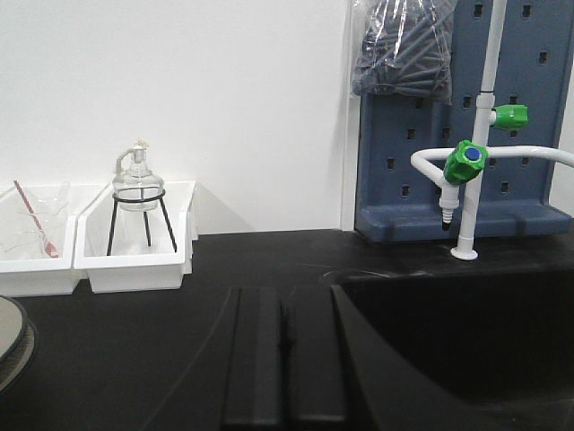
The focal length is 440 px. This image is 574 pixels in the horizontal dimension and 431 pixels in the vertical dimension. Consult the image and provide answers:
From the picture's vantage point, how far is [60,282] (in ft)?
2.141

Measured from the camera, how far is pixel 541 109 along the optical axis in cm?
84.8

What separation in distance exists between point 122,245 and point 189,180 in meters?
0.167

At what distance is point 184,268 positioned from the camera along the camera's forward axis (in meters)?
0.712

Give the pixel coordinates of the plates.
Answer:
(10, 341)

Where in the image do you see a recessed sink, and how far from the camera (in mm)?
[466, 333], 751 mm

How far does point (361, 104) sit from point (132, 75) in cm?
40.7

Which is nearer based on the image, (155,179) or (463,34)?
(155,179)

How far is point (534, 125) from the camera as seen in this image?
2.811ft

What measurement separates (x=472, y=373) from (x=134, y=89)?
762mm

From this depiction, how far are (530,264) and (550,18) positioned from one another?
1.435 feet

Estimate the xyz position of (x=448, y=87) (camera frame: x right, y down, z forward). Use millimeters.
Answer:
(275, -196, 758)

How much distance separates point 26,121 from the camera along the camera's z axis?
77.6 centimetres

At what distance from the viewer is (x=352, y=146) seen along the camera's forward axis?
847 millimetres

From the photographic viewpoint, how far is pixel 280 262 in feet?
2.501

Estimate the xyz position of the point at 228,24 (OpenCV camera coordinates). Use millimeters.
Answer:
(-99, -305, 764)

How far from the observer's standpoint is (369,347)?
3.41 inches

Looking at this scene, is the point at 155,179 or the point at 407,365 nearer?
the point at 407,365
